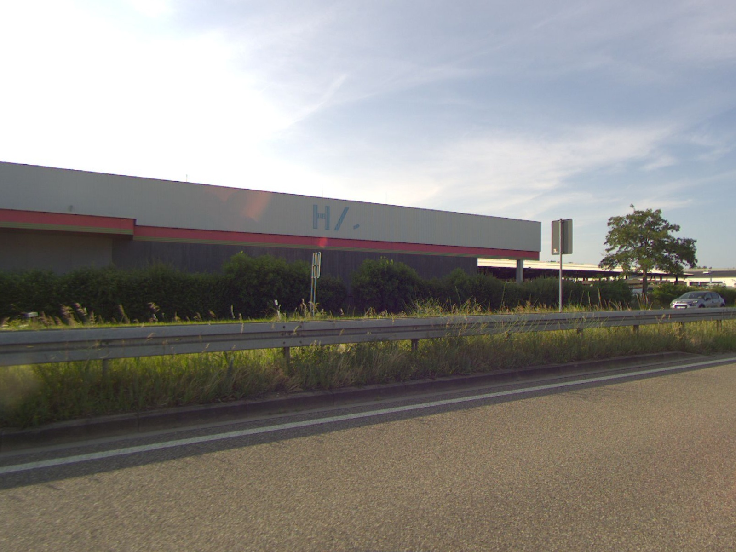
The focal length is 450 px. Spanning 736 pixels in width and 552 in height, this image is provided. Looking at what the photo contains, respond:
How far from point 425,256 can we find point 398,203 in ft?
19.5

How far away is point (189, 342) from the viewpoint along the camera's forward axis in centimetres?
529

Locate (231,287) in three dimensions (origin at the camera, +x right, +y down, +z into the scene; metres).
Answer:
(-8.09, 0.64, 27.47)

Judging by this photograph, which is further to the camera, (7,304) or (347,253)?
(347,253)

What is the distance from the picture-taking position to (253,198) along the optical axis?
37.8m

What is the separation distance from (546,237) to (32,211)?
29164 mm

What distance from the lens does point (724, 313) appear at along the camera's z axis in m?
11.2

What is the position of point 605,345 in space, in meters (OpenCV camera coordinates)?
(4.38, 1.24, 8.14)

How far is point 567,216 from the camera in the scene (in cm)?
1173

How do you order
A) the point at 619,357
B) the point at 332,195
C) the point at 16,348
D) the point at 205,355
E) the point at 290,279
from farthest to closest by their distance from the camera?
the point at 332,195 > the point at 290,279 > the point at 619,357 > the point at 205,355 > the point at 16,348

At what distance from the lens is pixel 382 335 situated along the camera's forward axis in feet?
21.2

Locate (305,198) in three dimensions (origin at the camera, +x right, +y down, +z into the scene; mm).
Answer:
(-5368, -6502, 39828)

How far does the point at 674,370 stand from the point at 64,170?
36.6 m

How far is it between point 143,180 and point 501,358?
3375 centimetres

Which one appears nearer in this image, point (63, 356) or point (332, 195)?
point (63, 356)

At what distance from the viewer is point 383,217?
43374 millimetres

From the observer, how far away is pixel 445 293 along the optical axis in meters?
34.7

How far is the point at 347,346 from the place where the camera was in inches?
237

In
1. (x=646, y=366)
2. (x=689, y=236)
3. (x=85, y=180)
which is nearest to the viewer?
(x=646, y=366)

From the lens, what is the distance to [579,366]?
750cm

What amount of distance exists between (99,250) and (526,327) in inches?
1307

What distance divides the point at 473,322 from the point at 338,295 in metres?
24.9

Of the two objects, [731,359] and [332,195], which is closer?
[731,359]
